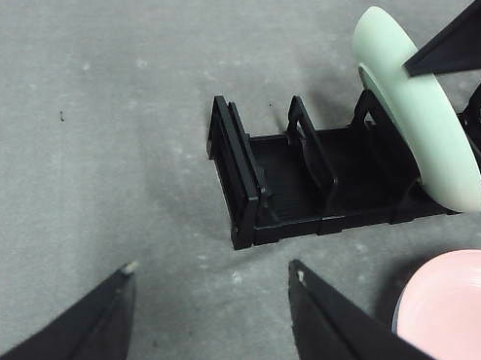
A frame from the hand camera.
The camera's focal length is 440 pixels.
[request] Camera view: the pink plate @ [457, 306] left or right of the gripper? Answer in a sentence.
[reply] I'd say right.
[request] how far forward along the gripper's pointing direction is the pink plate @ [457, 306] relative to the finger tips
Tell me briefly.
[reply] 0.212 metres forward.
[request] Where's the black rack @ [301, 181] relative to the claw, left or right? Answer in a sentence.
[reply] It's right for the black rack @ [301, 181].
[request] what's the forward distance to the black rack @ [301, 181] from the fingertips along the gripper's axis
Tell me briefly.
[reply] 0.313 metres more.
